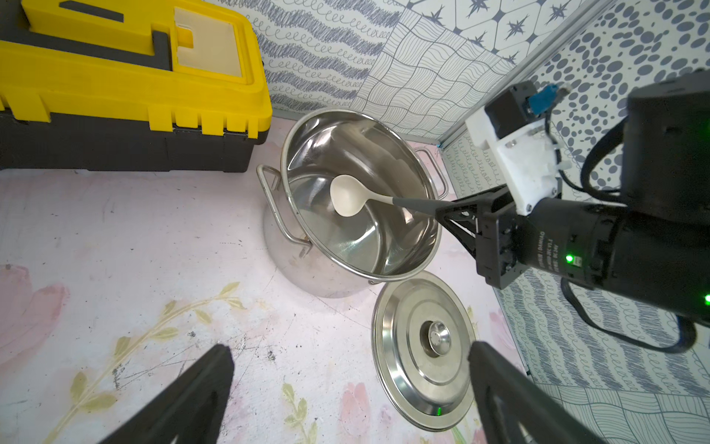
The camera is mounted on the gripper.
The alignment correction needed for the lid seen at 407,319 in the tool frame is 112 mm to the right and 297 mm down.
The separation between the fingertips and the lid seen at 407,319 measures 426 mm.
